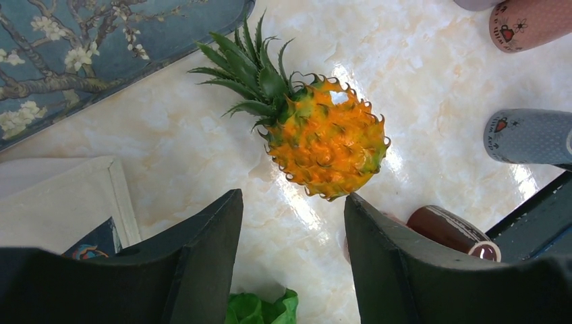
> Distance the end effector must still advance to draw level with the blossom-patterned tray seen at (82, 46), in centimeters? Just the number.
17.8
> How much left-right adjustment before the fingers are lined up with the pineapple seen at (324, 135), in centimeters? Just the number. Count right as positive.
2.7
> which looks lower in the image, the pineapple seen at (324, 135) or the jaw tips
The jaw tips
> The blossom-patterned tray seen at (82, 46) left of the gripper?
Yes
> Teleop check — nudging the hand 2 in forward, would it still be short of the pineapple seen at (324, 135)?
Yes
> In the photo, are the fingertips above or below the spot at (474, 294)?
Above
